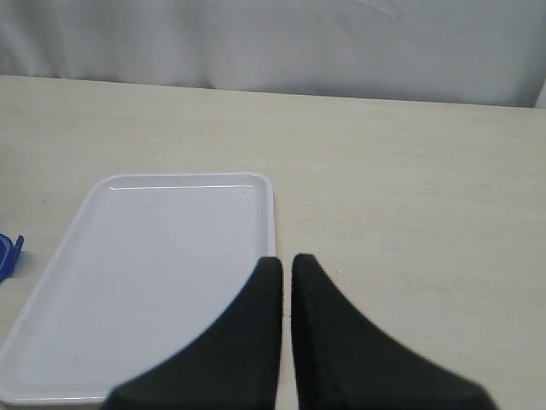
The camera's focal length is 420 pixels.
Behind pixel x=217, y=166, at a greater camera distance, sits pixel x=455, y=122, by ten centimetres.
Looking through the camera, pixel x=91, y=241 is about forty-one centimetres away.
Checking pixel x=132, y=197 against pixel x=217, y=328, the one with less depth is pixel x=217, y=328.
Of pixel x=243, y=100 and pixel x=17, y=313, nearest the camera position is pixel x=17, y=313.
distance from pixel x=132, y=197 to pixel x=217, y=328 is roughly forty-two centimetres
